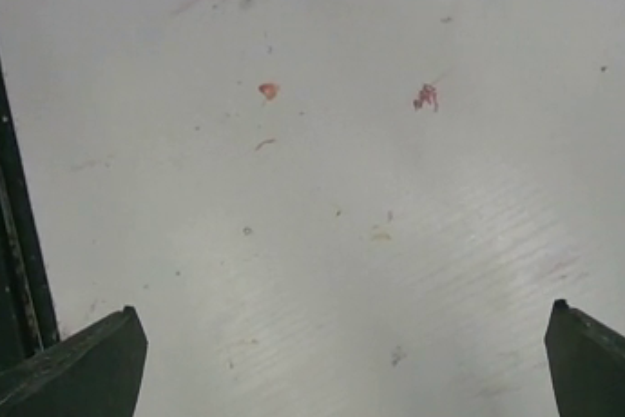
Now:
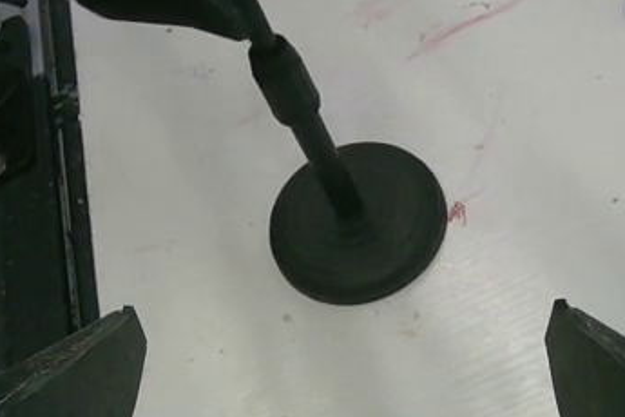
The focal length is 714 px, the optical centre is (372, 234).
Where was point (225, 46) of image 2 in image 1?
out of view
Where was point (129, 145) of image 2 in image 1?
[51, 51]
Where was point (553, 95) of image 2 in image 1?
out of view
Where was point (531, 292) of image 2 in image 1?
[516, 181]
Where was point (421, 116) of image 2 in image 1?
out of view
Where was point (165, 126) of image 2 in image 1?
[89, 24]
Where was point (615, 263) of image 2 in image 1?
[607, 140]
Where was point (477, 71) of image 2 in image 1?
out of view
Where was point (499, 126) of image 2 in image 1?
out of view
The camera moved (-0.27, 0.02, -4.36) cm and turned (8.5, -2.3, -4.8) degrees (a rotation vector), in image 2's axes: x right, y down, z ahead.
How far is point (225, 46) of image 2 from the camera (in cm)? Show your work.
Same point in image 1: out of view, so can't triangulate
Estimated depth ≈ 56.4 cm
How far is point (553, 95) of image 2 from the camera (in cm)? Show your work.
Same point in image 1: out of view, so can't triangulate
Estimated depth ≈ 45.4 cm
